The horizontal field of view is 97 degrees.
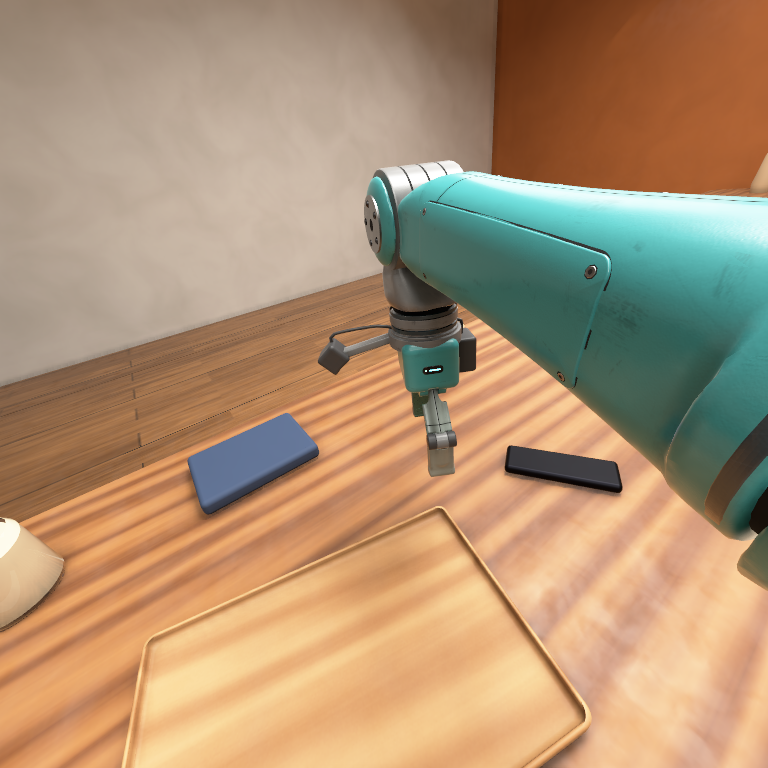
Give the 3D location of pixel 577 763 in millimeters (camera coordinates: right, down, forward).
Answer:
(139, 272, 242)

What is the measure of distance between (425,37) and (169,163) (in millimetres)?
2439

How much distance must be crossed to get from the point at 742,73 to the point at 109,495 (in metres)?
3.95

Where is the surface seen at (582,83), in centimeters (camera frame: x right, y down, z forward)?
(171.1, -259.0, 291.2)

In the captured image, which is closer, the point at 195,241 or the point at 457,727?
the point at 457,727

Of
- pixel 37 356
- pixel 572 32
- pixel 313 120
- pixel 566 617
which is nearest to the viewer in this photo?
pixel 566 617

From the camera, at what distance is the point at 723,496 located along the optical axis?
0.07 metres

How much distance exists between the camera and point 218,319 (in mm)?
2773

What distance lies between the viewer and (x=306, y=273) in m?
3.06

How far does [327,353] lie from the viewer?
322mm

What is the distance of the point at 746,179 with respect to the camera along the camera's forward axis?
2385mm

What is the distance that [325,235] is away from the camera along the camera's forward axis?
303.6 centimetres

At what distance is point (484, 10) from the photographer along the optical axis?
123.49 inches

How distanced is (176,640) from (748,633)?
527mm

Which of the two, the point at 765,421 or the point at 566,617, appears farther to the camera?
the point at 566,617

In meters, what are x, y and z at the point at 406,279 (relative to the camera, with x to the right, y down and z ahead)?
(0.018, -0.086, 0.277)

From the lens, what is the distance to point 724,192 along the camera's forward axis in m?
2.27

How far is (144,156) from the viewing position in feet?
7.11

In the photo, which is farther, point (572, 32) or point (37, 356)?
point (572, 32)

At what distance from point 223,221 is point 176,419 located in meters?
1.71

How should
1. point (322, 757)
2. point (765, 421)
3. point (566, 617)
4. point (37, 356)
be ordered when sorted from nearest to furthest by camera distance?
point (765, 421)
point (322, 757)
point (566, 617)
point (37, 356)

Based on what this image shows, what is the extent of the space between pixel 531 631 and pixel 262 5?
11.369ft

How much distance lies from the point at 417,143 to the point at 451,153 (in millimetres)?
465
